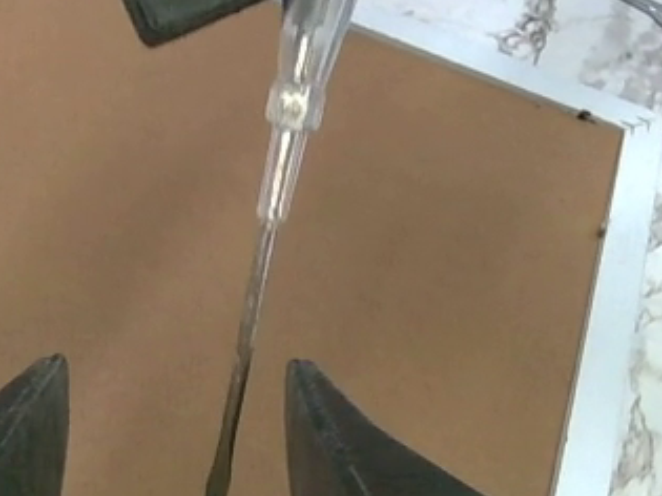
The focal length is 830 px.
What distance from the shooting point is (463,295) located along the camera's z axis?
12.68 inches

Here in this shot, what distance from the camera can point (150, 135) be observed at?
32.9 centimetres

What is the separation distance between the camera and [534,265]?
13.25 inches

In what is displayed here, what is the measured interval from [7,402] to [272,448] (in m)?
0.17

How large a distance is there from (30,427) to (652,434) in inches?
11.09

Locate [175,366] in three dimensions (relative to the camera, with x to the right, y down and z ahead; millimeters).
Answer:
(-54, 41, 279)

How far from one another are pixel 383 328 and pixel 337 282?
24mm

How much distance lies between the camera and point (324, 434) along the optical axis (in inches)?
4.20

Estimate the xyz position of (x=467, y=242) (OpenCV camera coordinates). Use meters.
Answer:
(0.053, -0.002, 0.336)

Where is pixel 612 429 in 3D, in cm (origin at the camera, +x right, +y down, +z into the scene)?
(9.7, 6.4, 30.1)

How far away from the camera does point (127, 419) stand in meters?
0.27

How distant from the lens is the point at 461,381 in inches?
11.88

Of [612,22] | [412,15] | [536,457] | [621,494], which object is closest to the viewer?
[536,457]

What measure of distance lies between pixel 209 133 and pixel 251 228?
0.05 meters

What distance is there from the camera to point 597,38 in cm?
45.4

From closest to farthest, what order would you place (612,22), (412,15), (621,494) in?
(621,494)
(412,15)
(612,22)

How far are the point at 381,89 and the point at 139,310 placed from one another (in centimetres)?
15.3

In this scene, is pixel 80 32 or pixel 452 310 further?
pixel 80 32

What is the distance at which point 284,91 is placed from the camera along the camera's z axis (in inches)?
5.23

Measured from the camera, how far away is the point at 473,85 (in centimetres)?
38.4

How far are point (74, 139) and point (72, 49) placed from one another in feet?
0.16

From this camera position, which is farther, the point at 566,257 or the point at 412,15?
the point at 412,15

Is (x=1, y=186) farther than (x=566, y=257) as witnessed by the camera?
No
